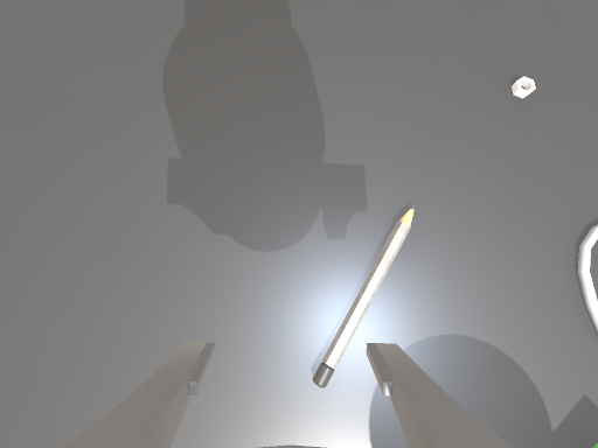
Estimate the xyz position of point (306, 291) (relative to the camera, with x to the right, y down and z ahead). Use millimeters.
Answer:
(4, 34, 167)

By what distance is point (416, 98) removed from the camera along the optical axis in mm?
191

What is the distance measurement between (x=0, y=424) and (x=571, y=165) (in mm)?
321

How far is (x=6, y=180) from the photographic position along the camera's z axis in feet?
0.611

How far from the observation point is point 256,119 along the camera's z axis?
0.625 ft

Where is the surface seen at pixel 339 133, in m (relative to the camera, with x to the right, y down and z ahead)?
(0.023, -0.052, 0.187)

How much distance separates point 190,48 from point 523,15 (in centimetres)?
20.8

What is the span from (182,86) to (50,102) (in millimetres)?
81

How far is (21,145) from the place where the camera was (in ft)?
0.627

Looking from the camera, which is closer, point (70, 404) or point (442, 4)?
point (70, 404)

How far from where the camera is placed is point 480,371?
15.6 cm

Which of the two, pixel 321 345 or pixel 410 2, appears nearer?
pixel 321 345

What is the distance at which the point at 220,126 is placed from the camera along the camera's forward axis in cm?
19.0

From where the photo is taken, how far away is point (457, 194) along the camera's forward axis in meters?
0.176

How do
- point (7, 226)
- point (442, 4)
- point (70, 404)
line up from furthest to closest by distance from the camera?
point (442, 4) → point (7, 226) → point (70, 404)

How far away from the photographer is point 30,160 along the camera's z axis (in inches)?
7.43

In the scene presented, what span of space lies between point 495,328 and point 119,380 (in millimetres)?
186
